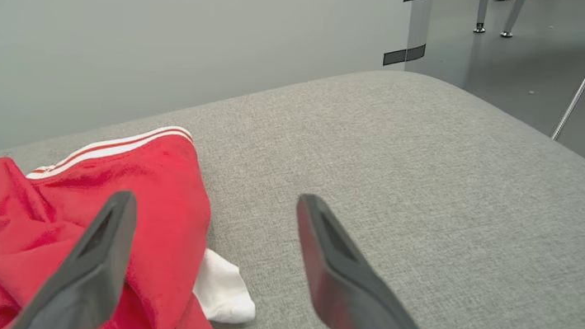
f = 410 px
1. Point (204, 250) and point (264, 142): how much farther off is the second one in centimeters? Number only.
14.7
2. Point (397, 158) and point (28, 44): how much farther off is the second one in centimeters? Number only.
18.2
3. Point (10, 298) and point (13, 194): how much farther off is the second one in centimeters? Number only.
9.2
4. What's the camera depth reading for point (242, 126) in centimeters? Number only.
36.9
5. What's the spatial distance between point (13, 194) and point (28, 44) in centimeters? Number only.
36.5
